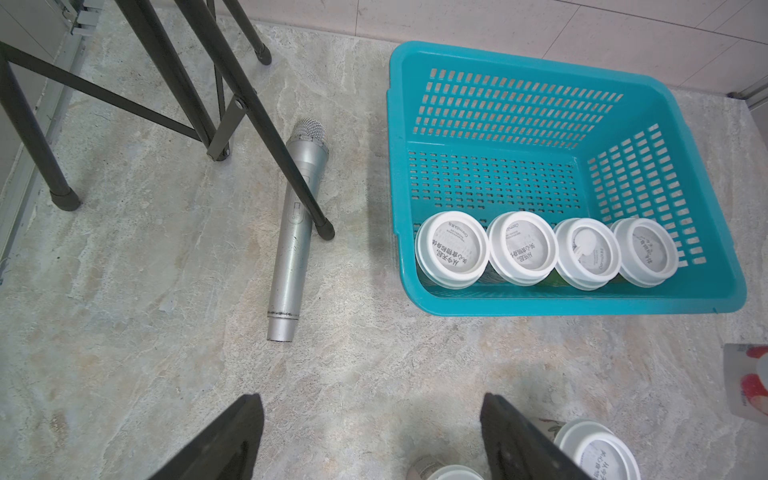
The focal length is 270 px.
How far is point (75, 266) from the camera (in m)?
0.27
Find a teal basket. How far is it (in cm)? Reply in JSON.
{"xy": [561, 141], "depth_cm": 38.2}
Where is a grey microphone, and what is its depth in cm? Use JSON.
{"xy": [308, 149], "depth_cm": 29.3}
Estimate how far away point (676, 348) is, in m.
0.34
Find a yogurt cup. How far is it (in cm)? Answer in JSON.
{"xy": [452, 239], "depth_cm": 26.0}
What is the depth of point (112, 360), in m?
0.25
